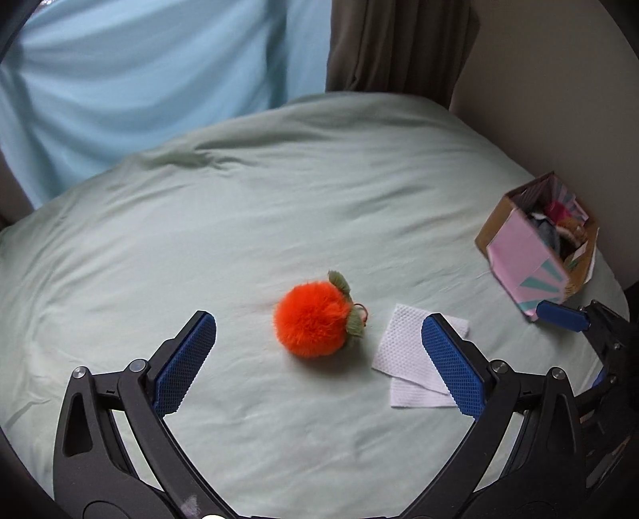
The point at (136,273) or the point at (344,404), which one's closer?
Answer: point at (344,404)
Please report the distance between the lens and the point at (414,165). Report lengths in cm. Leave out the unit.
Answer: 44.2
Looking at this photo, is the point at (374,70) or the point at (168,247) farther from where the picture was taken?
Answer: point at (374,70)
